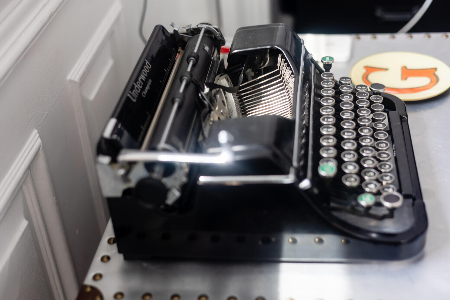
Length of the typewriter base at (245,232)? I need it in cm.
29.3 cm
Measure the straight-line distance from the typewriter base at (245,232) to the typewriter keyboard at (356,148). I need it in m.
0.175 m
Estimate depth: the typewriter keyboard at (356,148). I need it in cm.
74.5 cm
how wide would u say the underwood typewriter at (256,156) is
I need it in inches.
12.2 in
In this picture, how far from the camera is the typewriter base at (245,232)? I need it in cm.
65.1 cm
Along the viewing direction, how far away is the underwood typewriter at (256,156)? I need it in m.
0.606 m
